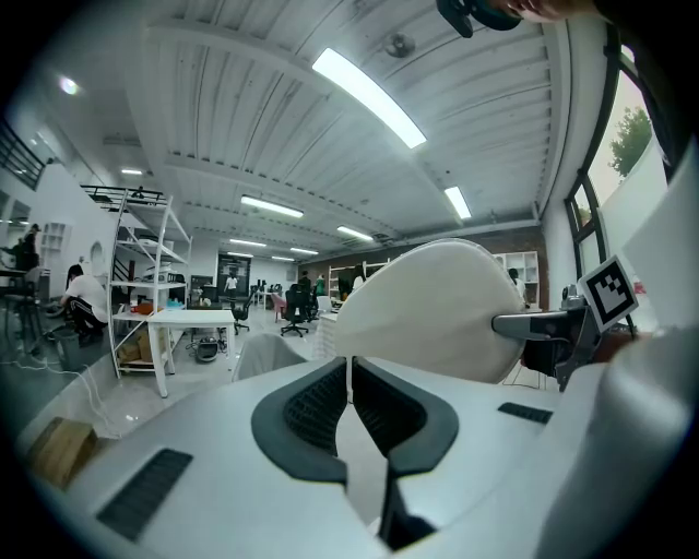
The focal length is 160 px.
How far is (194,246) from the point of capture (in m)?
4.408

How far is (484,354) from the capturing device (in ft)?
0.670

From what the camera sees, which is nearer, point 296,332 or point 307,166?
point 307,166

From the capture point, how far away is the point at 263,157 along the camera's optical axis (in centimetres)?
201.0

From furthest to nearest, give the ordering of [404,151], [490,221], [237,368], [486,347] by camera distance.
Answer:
1. [490,221]
2. [404,151]
3. [237,368]
4. [486,347]

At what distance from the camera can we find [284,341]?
3.407ft

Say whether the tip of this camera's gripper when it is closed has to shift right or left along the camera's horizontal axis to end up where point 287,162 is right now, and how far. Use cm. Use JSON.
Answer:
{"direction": "left", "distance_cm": 93.1}

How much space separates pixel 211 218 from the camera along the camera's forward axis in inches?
152.72

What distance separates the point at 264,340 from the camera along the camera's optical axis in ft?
3.178

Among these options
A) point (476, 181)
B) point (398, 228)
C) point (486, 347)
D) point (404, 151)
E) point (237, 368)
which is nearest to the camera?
point (486, 347)

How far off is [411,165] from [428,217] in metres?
2.359

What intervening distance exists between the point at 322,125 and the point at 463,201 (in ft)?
8.053

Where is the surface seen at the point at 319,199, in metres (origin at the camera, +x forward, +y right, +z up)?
(3.233, -0.594, 1.593)

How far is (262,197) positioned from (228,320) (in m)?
2.768

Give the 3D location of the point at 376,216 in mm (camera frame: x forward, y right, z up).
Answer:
(4105, 725, 1529)

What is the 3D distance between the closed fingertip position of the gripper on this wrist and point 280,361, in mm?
1107

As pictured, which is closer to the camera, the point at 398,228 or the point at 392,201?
the point at 392,201

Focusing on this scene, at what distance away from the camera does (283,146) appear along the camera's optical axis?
1847 mm

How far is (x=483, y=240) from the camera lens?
3.591 metres

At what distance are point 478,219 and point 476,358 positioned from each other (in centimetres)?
486.0

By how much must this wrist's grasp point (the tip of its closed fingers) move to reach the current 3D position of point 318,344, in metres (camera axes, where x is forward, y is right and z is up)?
(1.667, -0.344, -0.725)

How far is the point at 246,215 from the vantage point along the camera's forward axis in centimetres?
394.2

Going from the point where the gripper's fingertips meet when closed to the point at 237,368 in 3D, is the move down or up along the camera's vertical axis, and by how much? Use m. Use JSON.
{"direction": "down", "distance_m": 0.457}

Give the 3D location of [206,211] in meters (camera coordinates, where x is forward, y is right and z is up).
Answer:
(3.385, -3.678, 1.687)

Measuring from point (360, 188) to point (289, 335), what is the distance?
3.439 m

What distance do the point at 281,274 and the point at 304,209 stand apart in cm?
330.0

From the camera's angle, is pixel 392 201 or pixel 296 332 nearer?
pixel 392 201
